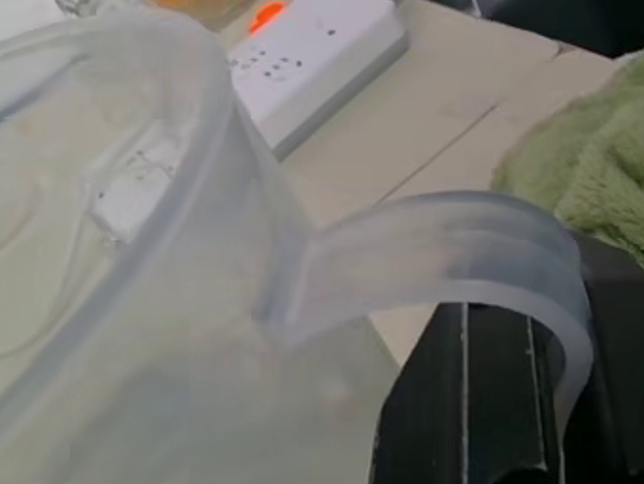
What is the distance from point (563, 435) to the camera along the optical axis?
70 millimetres

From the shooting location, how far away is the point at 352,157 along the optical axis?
36.2 centimetres

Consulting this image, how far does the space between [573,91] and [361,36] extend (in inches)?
5.00

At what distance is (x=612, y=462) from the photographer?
0.191ft

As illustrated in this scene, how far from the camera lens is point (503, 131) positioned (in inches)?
12.44

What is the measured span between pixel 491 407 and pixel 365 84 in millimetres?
354

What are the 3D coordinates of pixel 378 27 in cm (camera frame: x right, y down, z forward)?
(3.0, -11.4, 38.9)

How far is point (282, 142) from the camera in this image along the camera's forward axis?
15.21 inches

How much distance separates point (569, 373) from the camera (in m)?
0.067

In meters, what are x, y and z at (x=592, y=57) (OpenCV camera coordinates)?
(0.119, -0.081, 0.313)

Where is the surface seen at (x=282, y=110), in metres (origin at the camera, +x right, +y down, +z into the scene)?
(-0.019, -0.067, 0.384)

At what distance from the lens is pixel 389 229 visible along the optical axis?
0.080m

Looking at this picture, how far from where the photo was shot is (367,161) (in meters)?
0.353

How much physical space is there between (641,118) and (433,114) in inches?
6.58

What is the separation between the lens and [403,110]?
0.369 metres
